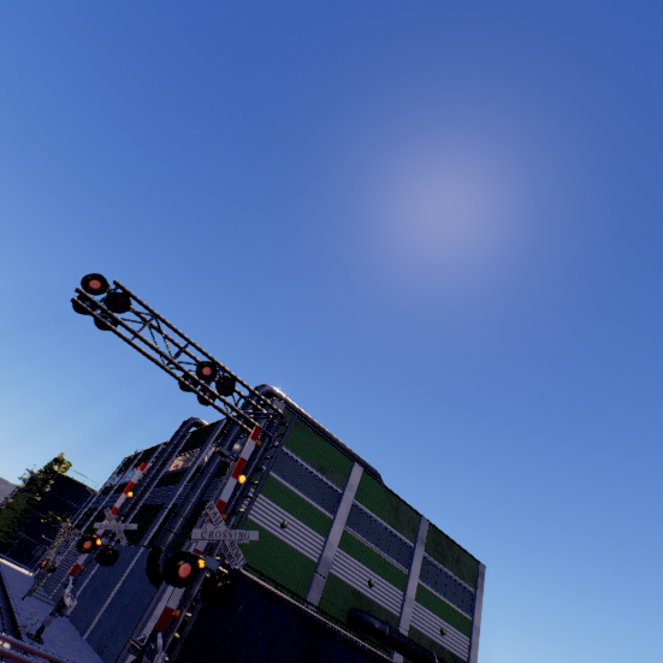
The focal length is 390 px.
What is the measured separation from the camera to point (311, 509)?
25873 millimetres

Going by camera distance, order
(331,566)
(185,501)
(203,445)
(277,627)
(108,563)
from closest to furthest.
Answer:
(277,627), (108,563), (185,501), (331,566), (203,445)

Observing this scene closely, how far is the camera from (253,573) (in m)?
22.4

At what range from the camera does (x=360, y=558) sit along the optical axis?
2696cm

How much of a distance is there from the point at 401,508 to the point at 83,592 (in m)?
24.0

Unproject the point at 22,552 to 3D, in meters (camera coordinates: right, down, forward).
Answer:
(-46.11, 33.34, 60.36)

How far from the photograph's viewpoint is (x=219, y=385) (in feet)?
42.2

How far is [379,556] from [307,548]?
250 inches

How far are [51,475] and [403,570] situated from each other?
62.1 metres

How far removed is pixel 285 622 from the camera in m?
17.6

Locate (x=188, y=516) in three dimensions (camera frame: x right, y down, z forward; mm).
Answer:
(-7862, 10324, 21924)

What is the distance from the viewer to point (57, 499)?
6516 centimetres

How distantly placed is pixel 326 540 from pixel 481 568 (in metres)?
17.3

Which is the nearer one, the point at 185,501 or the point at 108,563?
the point at 108,563

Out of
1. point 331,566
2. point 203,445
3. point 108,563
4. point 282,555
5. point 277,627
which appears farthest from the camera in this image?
point 203,445

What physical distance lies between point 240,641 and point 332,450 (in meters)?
13.4

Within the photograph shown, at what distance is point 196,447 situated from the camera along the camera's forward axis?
33.6 m

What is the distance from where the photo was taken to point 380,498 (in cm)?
2979

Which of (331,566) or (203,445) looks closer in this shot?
(331,566)

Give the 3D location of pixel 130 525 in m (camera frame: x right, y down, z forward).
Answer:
(-9.99, 9.76, 19.94)

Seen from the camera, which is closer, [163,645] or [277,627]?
[163,645]

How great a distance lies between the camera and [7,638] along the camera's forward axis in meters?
14.3

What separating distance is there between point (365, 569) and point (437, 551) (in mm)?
8002
